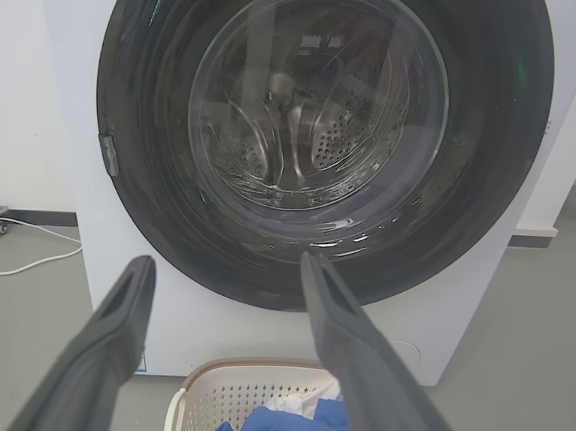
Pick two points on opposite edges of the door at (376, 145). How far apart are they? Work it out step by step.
Real size ~ 48.7 cm
Edges: (99, 145), (539, 145)
Size in pixels = 539 - 99 = 440 px
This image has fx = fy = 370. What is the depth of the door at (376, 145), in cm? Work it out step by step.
Distance = focal length * real size / size in pixels = 370 * 48.7 / 440 = 41.0 cm
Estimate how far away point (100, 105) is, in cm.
39.5
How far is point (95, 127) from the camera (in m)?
0.430
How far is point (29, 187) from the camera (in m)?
1.098
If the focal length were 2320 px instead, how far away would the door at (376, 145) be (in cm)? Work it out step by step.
Distance = focal length * real size / size in pixels = 2320 * 48.7 / 440 = 256.8 cm
